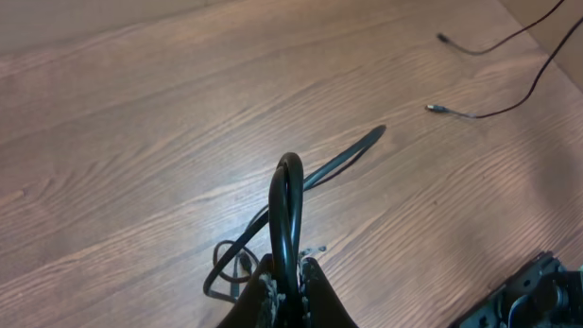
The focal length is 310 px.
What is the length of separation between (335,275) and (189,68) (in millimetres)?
455

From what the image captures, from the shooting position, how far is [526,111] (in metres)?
0.685

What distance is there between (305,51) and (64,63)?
44.7 centimetres

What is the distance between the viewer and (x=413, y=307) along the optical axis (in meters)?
0.488

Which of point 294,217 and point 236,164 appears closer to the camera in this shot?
point 294,217

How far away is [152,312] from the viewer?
429 millimetres

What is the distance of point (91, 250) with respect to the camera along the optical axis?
0.444 m

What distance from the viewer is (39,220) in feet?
1.468

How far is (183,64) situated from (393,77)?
0.430 meters

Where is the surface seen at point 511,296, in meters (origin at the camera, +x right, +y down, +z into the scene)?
(0.328, 0.197, 0.448)

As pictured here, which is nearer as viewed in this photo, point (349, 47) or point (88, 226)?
point (88, 226)

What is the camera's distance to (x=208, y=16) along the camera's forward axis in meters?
0.635

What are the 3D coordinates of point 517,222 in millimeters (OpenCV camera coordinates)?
(432, 112, 576)

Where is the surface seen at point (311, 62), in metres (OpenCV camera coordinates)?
(0.041, -0.209, 0.634)

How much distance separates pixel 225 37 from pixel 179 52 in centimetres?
9.8

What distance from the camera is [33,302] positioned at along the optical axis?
16.19 inches

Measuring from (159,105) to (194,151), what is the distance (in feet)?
0.360

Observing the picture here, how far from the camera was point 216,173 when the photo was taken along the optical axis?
1.693ft

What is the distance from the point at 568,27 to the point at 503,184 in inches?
17.88

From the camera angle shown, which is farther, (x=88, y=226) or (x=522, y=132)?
(x=522, y=132)

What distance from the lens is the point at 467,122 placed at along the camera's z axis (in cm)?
64.5

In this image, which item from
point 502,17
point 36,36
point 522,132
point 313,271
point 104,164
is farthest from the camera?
point 502,17

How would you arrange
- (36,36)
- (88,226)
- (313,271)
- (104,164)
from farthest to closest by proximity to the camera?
(36,36), (104,164), (88,226), (313,271)
